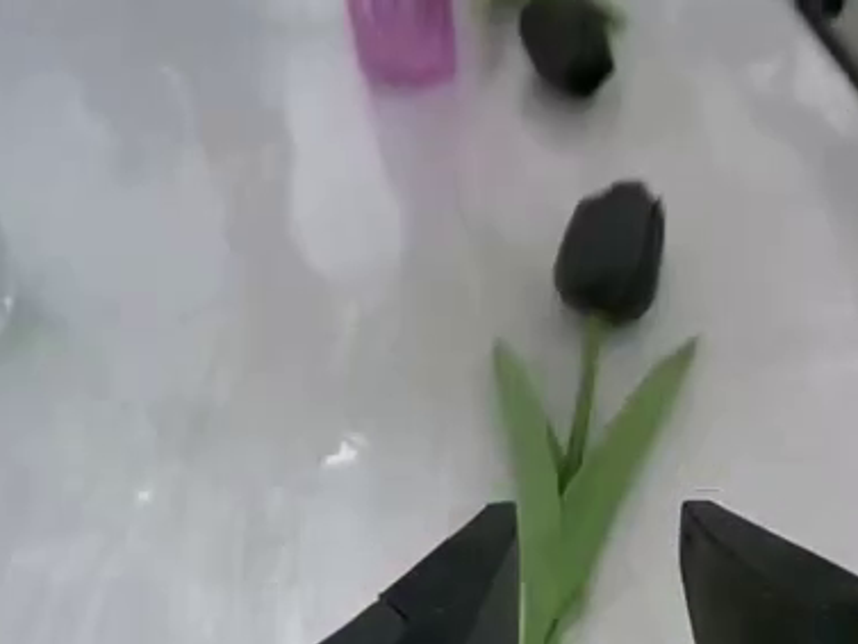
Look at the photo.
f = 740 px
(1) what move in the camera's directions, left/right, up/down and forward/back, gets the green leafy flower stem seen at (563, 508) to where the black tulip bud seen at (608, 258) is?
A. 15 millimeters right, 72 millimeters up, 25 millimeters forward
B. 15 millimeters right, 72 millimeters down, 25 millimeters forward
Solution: A. 15 millimeters right, 72 millimeters up, 25 millimeters forward
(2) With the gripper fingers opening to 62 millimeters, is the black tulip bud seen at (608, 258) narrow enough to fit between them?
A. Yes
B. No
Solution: A. Yes
